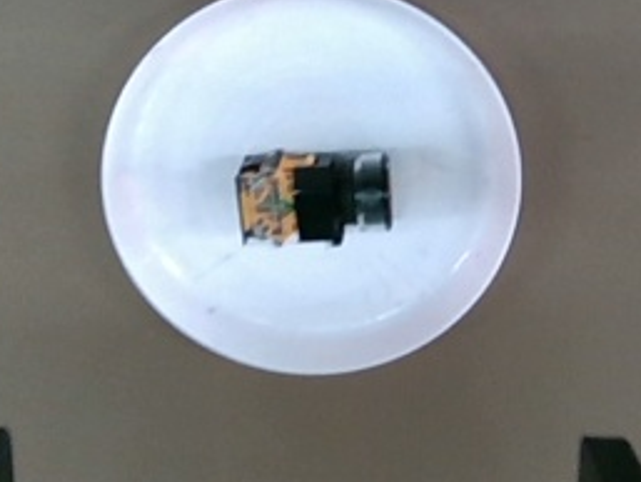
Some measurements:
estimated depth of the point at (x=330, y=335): 466 mm
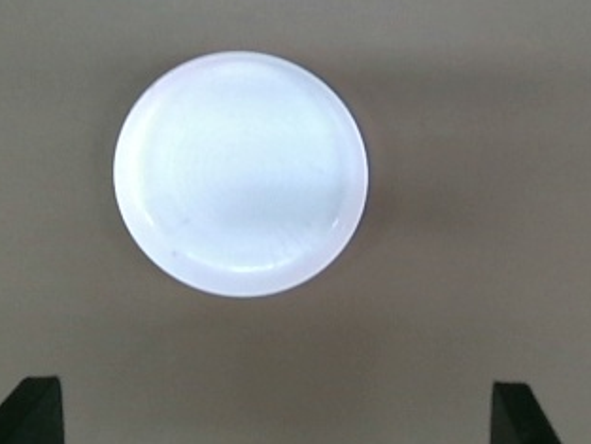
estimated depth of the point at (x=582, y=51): 516 mm
